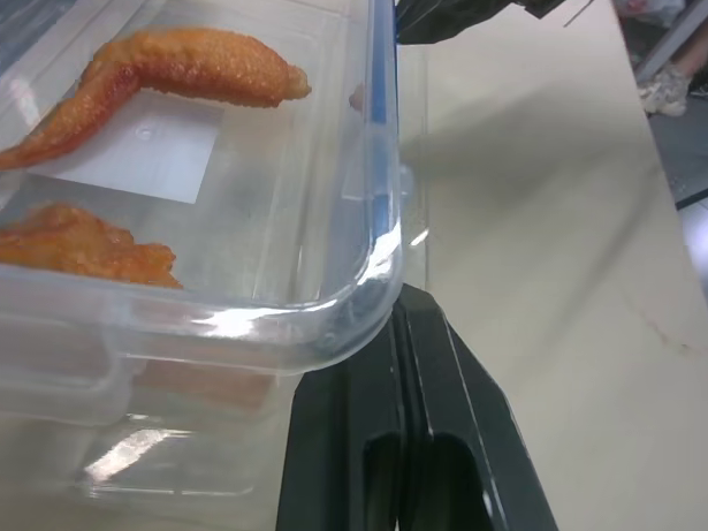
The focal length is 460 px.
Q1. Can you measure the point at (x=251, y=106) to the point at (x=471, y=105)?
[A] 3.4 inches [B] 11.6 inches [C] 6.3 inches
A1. [C] 6.3 inches

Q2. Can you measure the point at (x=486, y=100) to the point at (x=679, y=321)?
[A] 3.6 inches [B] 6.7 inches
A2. [B] 6.7 inches

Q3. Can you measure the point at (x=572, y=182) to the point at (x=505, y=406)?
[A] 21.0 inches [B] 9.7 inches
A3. [B] 9.7 inches

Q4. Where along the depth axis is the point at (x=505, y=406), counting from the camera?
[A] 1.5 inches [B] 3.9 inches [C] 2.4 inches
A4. [C] 2.4 inches

